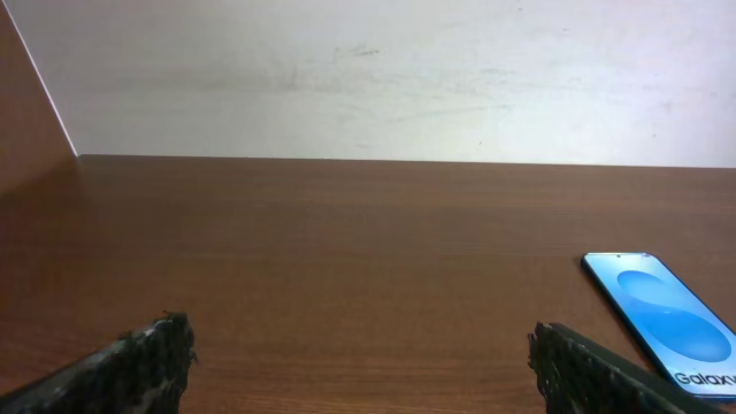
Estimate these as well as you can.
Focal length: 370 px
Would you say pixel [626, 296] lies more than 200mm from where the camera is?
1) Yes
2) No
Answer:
1)
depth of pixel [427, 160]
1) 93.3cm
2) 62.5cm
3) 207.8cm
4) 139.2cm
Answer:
2)
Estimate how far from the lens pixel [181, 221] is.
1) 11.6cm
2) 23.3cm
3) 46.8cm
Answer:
3)
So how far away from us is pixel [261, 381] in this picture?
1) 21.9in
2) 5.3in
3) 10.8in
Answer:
3)
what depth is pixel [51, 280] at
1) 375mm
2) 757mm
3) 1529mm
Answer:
1)
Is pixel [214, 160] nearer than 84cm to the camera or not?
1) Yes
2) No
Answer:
1)
